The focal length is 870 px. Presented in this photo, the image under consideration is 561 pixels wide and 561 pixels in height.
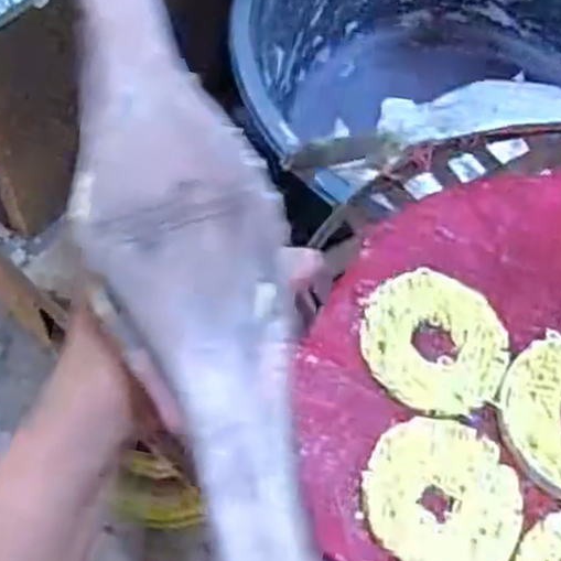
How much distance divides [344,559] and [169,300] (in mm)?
200

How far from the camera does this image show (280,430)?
0.920 feet

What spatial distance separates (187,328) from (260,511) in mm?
60

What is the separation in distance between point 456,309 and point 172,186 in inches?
9.69

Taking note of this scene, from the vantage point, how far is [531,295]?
0.50m

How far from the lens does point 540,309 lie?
500mm

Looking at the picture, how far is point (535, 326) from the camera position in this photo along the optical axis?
0.49 m

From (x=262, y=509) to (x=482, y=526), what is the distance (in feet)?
0.67

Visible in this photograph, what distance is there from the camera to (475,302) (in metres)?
0.49

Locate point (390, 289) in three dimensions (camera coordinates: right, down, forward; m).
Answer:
(0.062, 0.004, 0.491)

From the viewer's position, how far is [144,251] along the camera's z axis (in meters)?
0.28

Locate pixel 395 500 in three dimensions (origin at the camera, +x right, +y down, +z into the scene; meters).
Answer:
(0.056, 0.106, 0.433)

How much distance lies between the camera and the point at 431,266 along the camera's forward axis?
505 millimetres

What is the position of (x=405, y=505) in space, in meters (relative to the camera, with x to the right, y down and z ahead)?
(0.061, 0.108, 0.433)

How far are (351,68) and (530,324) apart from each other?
431 millimetres

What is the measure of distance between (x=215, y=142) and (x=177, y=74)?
0.113 ft

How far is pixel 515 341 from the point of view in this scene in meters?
0.49

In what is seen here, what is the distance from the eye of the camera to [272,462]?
0.897 ft
